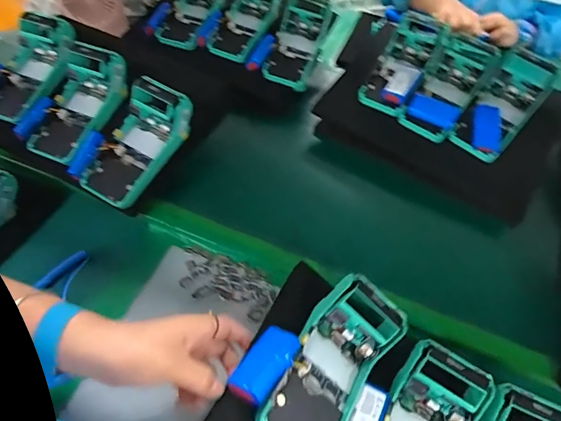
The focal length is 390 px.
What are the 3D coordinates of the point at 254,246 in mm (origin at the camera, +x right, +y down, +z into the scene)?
(-35, 48, 530)

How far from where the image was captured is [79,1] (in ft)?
2.38

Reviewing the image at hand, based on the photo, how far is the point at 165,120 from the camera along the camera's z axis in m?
0.51

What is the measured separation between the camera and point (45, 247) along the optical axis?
496 millimetres

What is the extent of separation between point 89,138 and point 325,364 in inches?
16.13

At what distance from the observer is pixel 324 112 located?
2.159 ft

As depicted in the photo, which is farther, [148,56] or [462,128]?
[148,56]

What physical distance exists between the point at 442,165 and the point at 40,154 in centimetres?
60.6

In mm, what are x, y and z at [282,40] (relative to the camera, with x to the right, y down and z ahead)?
(3, -297, 685)

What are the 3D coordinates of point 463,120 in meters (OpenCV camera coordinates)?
(0.275, -0.136, 0.592)

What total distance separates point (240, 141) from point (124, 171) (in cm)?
23.3

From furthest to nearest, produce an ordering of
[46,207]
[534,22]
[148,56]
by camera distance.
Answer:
[534,22] > [148,56] > [46,207]

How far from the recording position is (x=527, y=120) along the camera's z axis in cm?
59.5

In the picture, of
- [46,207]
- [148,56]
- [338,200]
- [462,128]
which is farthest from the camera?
[338,200]

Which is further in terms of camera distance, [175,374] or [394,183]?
[394,183]

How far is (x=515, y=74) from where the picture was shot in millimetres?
588

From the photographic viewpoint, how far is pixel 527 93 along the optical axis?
0.59 metres

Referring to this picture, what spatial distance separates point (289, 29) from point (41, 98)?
420 millimetres

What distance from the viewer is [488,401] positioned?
37.0cm

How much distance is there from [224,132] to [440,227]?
0.41m

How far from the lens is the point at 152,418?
0.39 metres

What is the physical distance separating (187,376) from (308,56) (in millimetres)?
576

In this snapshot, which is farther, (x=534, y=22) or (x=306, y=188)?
(x=534, y=22)
